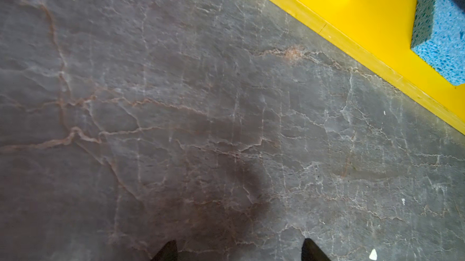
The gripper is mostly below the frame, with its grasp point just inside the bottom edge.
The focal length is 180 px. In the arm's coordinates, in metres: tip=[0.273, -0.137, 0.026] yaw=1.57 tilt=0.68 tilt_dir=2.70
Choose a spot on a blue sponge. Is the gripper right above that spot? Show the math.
Blue sponge: at (449, 40)
Spot straight below the gripper: (228, 239)
Error right in the image ≈ 0.210 m
Error up in the image ≈ 0.156 m
Image right, in the arm's axes = (cos(yaw), sin(yaw)) = (cos(1.57), sin(1.57)) = (0.001, 1.000)
Image up, in the arm's axes = (-sin(yaw), cos(yaw)) = (-1.000, 0.001)
Move = error right · image right + error up · image up = 0.210 · (0.001, 1.000) + 0.156 · (-1.000, 0.001) = (-0.156, 0.210) m
New position = tip + move = (0.273, -0.137) + (-0.156, 0.210) = (0.117, 0.073) m
Length of the move = √((-0.156)² + 0.210²) = 0.262 m
Lined up (within 0.02 m)? 0.262 ≥ 0.02, so no
